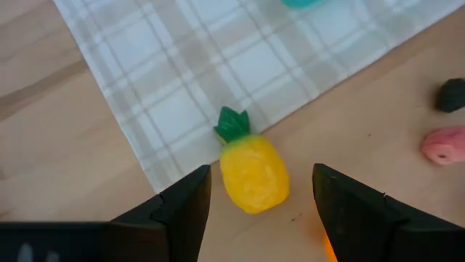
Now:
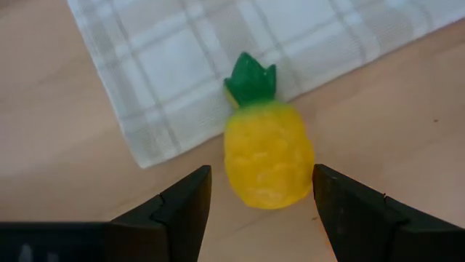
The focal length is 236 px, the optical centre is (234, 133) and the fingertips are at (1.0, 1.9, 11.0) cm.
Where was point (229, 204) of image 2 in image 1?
[226, 213]
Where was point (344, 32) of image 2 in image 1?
[292, 80]
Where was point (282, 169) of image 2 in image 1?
[264, 181]
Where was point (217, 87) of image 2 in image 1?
[208, 129]
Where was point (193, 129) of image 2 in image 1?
[194, 161]
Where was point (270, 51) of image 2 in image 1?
[243, 99]
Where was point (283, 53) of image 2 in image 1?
[253, 99]
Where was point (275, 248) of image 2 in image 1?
[267, 247]
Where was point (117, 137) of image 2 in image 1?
[137, 173]
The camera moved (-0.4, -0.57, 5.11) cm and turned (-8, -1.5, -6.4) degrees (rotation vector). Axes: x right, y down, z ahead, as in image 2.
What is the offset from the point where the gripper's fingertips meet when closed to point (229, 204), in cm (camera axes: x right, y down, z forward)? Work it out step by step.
In image 1: (226, 213)
Lens distortion: small
Corrected for the turn = (226, 213) rotated by (8, 1.5, 6.4) degrees = (226, 177)
Disparity in y = 177 − 204 = -27 px
Pixels from centre = 177 − 133 = 44 px
Depth = (focal length × move down − pixels from centre × move ahead) ÷ disparity = (236 × (-0.57) − 44 × 5.11) ÷ (-27) = (-134.52 − 224.84) ÷ (-27) = -359.36 ÷ (-27) = 13.3 cm
Right of the camera = (x − centre x) × depth ÷ focal length = (229 − 234) × 13.3 ÷ 236 = -0.3 cm
Down from the camera = (y − centre y) × depth ÷ focal length = (204 − 133) × 13.3 ÷ 236 = 4.0 cm
From the fingertips = (right, down, depth) − fingertips = (-0.3, 4.0, 13.3) − (1.0, 1.9, 11.0) = (-1.3, 2.1, 2.3) cm
Between the fingers? no
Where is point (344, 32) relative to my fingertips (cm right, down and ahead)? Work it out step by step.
In image 1: (292, 80)
Lens distortion: small
Corrected for the turn = (292, 80) rotated by (8, 1.5, 6.4) degrees = (309, 51)
Disparity in x = 309 − 344 = -35 px
Pixels from centre = 309 − 234 = 75 px
Depth = (focal length × move right − pixels from centre × move ahead) ÷ disparity = (236 × (-0.4) − 75 × 5.11) ÷ (-35) = (-94.4 − 383.25) ÷ (-35) = -477.65 ÷ (-35) = 13.6 cm
Right of the camera = (x − centre x) × depth ÷ focal length = (344 − 234) × 13.6 ÷ 236 = 6.3 cm
Down from the camera = (y − centre y) × depth ÷ focal length = (32 − 133) × 13.6 ÷ 236 = -5.8 cm
From the fingertips = (right, down, depth) − fingertips = (6.3, -5.8, 13.6) − (1.0, 1.9, 11.0) = (5.3, -7.7, 2.6) cm
Between the fingers? no
